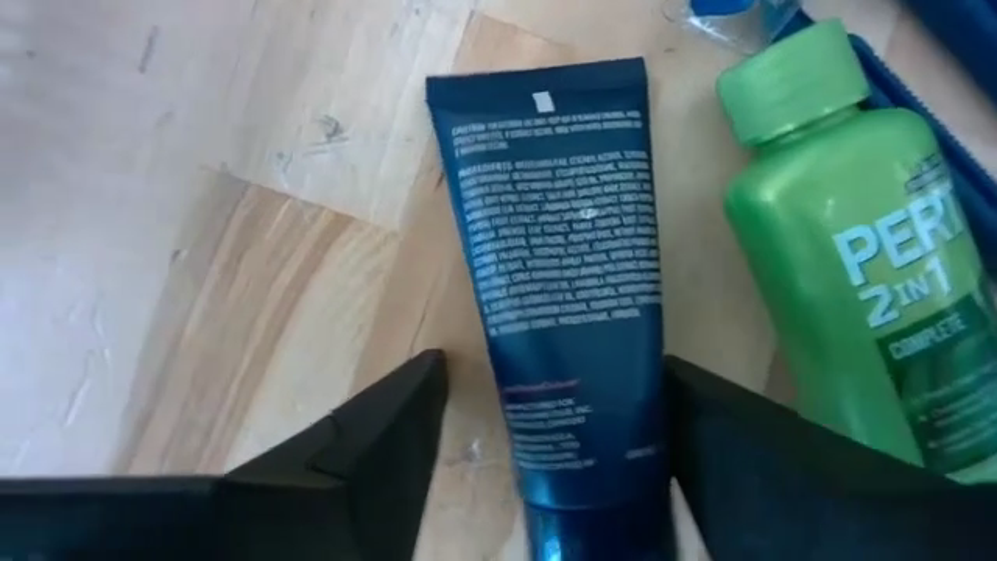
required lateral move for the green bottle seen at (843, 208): Right
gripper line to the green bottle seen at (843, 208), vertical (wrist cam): Up by 3.7 cm
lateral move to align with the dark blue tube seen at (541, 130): Left by 0.3 cm
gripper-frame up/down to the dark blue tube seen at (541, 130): Up by 5.0 cm
